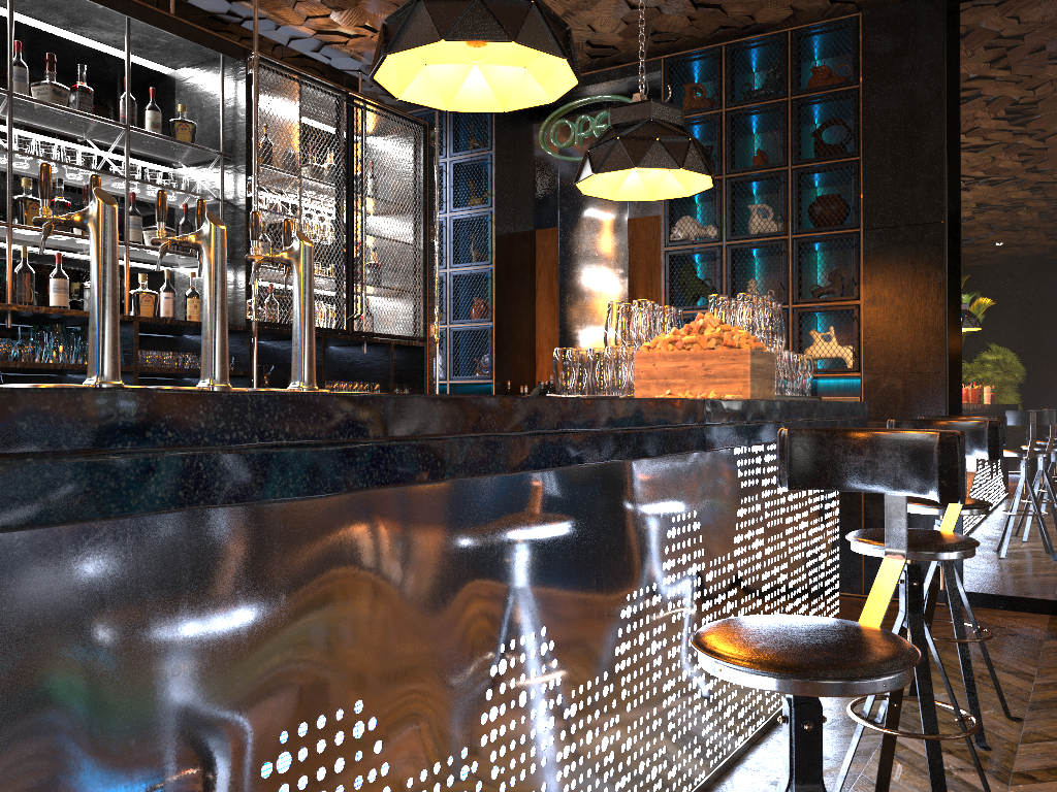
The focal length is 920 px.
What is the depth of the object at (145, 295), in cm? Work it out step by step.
Endpoints: (145, 273), (142, 316)
Real size ~ 22.1 cm
Size in pixels = sqrt((145 - 142)**2 + (316 - 273)**2) = 43 px
Distance = focal length * real size / size in pixels = 920 * 22.1 / 43 = 472.8 cm
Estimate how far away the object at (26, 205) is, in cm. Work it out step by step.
Endpoints: (27, 177), (27, 226)
Real size ~ 22.5 cm
Size in pixels = 226 - 177 = 49 px
Distance = focal length * real size / size in pixels = 920 * 22.5 / 49 = 422.4 cm
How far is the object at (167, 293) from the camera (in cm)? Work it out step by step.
Endpoints: (168, 268), (167, 318)
Real size ~ 26.0 cm
Size in pixels = sqrt((168 - 167)**2 + (318 - 268)**2) = 50 px
Distance = focal length * real size / size in pixels = 920 * 26.0 / 50 = 478.4 cm
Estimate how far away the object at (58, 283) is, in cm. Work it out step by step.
Endpoints: (59, 251), (59, 307)
Real size ~ 26.0 cm
Size in pixels = 307 - 251 = 56 px
Distance = focal length * real size / size in pixels = 920 * 26.0 / 56 = 427.1 cm
